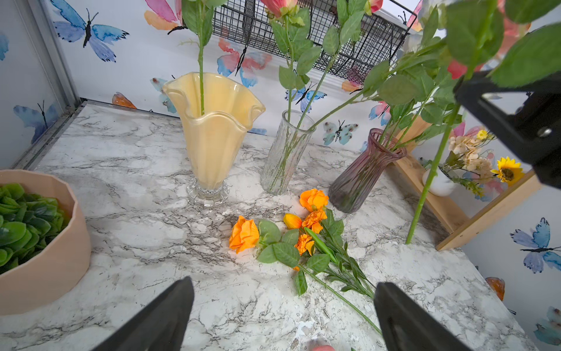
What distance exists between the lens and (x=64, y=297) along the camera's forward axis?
0.27 m

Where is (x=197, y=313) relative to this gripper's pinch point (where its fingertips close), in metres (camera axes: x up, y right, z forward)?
(-0.146, -0.133, 0.210)

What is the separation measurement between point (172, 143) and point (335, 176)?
0.49 metres

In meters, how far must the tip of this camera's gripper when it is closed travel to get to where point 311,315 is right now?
0.33

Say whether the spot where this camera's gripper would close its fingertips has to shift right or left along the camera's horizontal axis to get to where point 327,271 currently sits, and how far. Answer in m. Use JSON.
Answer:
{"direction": "right", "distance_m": 0.093}

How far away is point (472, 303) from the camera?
0.50 metres

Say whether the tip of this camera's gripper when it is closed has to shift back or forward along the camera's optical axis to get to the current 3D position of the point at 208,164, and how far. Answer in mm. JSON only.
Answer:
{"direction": "forward", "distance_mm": 248}

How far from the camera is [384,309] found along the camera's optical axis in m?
0.08

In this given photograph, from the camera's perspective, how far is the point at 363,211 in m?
0.59

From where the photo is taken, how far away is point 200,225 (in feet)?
1.30

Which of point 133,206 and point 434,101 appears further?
point 434,101

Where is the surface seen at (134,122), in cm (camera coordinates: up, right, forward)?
(14.0, -39.1, 51.5)

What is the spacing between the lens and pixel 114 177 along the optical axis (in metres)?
0.40

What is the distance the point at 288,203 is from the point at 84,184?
1.379ft

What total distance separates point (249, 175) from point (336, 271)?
0.997ft

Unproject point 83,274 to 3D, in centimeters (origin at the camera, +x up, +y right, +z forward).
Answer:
(-12.7, -28.6, 28.0)

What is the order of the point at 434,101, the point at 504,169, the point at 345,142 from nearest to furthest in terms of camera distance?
the point at 434,101
the point at 504,169
the point at 345,142

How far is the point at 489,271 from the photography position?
0.61 metres

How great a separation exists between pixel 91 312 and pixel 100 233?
115mm

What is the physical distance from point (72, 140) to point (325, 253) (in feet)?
1.93

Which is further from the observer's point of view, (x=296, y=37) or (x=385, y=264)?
(x=385, y=264)

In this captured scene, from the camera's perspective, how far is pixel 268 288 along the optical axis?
36.5 centimetres

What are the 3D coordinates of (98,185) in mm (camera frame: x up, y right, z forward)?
(-11, -357, 380)

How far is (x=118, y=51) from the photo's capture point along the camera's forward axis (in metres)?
0.47

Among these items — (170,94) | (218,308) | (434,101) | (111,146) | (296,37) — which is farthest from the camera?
(111,146)

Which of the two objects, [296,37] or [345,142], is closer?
[296,37]

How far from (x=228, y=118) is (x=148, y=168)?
282 mm
